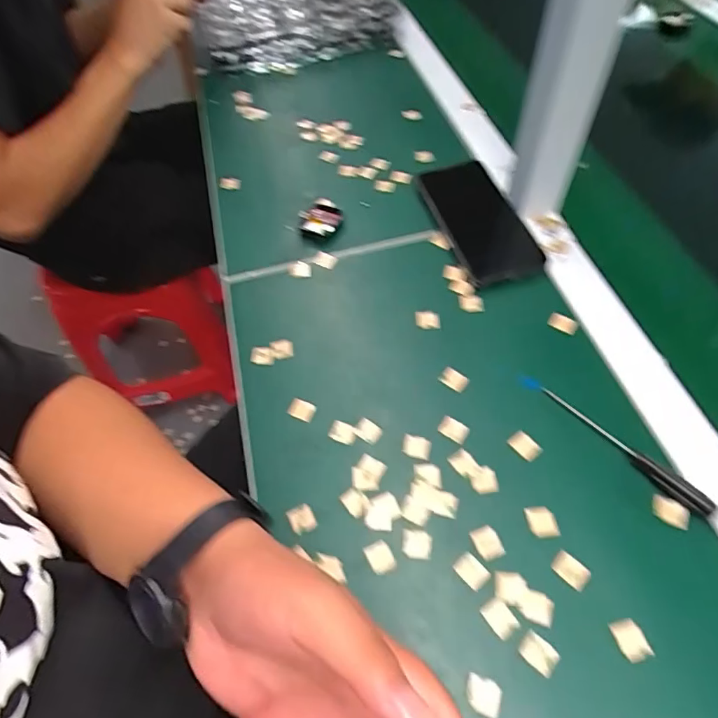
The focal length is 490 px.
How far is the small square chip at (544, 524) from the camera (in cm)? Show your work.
Endpoints: (524, 509), (559, 535)
True size ≈ 3.0 cm
Apparent size = sqrt((559 - 524)^2 + (535 - 509)^2) = 44 px
Distance from the camera = focal length * true size / apparent size = 490 * 3.0 / 44 = 33.4 cm
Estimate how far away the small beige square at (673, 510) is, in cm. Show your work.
Endpoints: (652, 501), (689, 523)
True size ≈ 2.9 cm
Apparent size = sqrt((689 - 652)^2 + (523 - 501)^2) = 43 px
Distance from the camera = focal length * true size / apparent size = 490 * 2.9 / 43 = 33.0 cm
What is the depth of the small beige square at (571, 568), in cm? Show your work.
Endpoints: (554, 557), (587, 584)
True size ≈ 2.7 cm
Apparent size = sqrt((587 - 554)^2 + (584 - 557)^2) = 43 px
Distance from the camera = focal length * true size / apparent size = 490 * 2.7 / 43 = 30.8 cm
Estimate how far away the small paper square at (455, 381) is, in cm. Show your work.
Endpoints: (442, 372), (465, 387)
True size ≈ 2.3 cm
Apparent size = sqrt((465 - 442)^2 + (387 - 372)^2) = 27 px
Distance from the camera = focal length * true size / apparent size = 490 * 2.3 / 27 = 41.7 cm
